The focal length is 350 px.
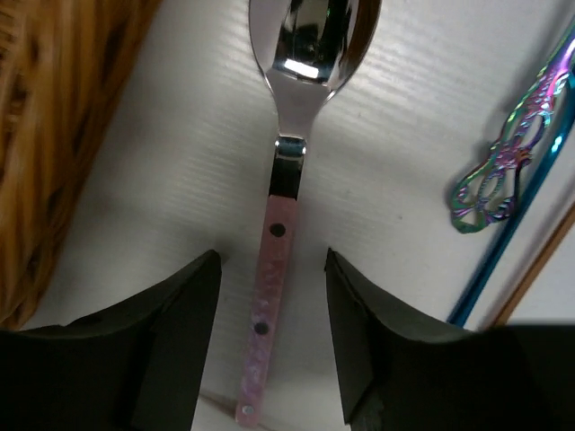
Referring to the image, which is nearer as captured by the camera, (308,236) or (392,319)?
(392,319)

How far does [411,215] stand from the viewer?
144 mm

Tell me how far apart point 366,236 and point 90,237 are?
11.7 cm

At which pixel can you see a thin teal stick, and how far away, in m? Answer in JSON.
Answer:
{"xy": [498, 250], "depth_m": 0.145}

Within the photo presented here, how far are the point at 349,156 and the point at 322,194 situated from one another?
0.018 meters

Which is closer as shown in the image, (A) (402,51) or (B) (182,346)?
(B) (182,346)

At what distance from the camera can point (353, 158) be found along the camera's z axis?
13.8 cm

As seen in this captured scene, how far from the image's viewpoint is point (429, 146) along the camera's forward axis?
13.6 cm

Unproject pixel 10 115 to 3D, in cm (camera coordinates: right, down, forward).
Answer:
(-6.2, -2.4, 7.8)

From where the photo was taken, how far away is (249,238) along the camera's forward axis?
0.486 feet

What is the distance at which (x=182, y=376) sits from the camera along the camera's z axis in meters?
0.095

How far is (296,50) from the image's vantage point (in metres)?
0.120

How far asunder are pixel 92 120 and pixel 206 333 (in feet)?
0.263

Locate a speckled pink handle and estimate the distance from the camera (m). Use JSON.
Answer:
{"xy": [274, 225], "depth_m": 0.137}

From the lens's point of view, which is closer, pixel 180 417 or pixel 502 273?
pixel 180 417

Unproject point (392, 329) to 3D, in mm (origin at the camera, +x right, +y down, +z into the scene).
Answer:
(21, 21, 69)

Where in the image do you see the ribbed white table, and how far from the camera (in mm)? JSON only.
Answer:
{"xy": [181, 162], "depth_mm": 139}

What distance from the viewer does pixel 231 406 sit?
174 mm

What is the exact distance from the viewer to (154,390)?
0.075m
